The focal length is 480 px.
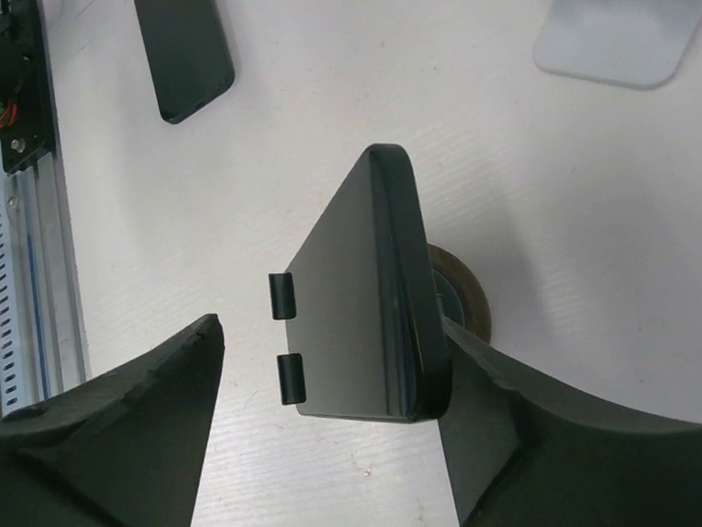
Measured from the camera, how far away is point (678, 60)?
0.228 meters

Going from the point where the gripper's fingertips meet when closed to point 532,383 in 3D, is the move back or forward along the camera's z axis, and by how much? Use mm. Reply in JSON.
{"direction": "back", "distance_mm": 59}

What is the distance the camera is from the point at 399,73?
0.957 ft

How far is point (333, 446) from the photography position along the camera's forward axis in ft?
0.903

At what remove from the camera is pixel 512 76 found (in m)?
0.263

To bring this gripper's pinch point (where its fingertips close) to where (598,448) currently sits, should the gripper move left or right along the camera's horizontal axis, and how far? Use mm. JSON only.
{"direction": "right", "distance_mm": 37}

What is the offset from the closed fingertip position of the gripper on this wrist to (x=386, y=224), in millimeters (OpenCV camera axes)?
(17, -29, -34)

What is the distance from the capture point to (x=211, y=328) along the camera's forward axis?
0.130 meters

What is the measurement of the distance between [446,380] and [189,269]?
0.901ft

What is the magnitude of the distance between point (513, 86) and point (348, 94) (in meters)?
0.101

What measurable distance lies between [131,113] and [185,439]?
14.27 inches

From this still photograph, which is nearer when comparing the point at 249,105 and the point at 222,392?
the point at 222,392

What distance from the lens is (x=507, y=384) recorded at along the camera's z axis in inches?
3.50

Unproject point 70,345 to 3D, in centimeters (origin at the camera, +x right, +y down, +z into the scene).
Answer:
(-23.9, 7.0, 39.0)

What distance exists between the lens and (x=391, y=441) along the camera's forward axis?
10.30 inches

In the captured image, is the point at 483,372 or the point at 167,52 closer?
the point at 483,372

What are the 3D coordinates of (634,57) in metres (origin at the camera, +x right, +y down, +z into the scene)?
(0.137, -0.100, 0.236)

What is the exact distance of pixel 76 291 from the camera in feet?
1.294

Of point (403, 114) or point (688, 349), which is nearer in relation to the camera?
point (688, 349)

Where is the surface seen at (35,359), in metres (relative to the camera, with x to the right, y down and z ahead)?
(-0.279, 0.085, 0.402)

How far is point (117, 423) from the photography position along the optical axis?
0.073 metres

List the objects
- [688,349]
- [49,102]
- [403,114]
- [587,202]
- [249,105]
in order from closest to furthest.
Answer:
[688,349] → [587,202] → [403,114] → [249,105] → [49,102]

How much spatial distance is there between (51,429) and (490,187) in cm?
23.9

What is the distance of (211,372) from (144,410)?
47 millimetres

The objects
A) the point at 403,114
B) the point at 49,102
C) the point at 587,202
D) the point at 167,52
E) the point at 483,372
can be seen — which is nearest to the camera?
the point at 483,372

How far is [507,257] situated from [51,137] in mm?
428

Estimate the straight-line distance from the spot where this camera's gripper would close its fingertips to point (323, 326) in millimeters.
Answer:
36
